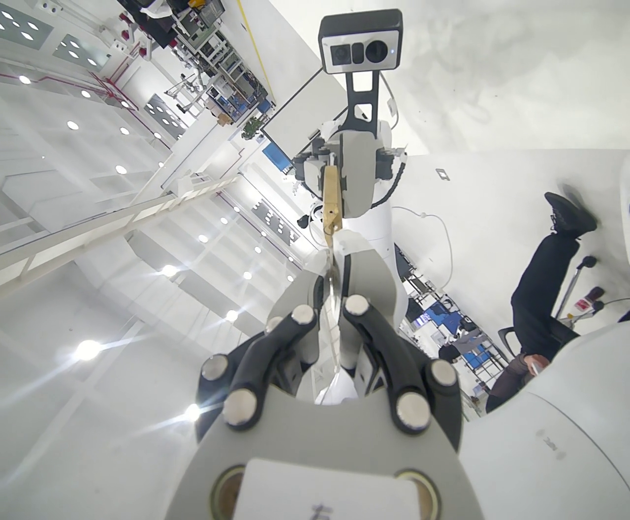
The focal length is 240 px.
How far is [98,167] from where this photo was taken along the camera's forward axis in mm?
3710

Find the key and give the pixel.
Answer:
(331, 279)

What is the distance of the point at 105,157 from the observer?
3915mm

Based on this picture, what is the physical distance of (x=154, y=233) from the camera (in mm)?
4157

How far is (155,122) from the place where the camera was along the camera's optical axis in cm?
550.9

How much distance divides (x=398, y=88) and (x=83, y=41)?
23.002 feet

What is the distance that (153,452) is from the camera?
8.487ft

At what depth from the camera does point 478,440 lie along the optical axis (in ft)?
1.004

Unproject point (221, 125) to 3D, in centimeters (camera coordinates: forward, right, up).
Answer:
(477.3, -199.1, 244.9)

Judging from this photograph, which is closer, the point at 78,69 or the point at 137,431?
the point at 137,431

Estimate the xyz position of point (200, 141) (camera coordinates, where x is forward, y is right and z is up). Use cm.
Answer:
(471.3, -241.4, 210.5)

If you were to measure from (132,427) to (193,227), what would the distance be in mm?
3570

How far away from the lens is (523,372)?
42.68 inches

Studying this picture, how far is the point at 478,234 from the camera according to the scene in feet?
7.158

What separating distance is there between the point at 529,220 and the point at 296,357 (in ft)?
6.178

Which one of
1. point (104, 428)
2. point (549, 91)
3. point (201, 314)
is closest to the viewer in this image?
point (549, 91)

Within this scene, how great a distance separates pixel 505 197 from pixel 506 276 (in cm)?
112.9

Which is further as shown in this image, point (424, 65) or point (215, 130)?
point (215, 130)
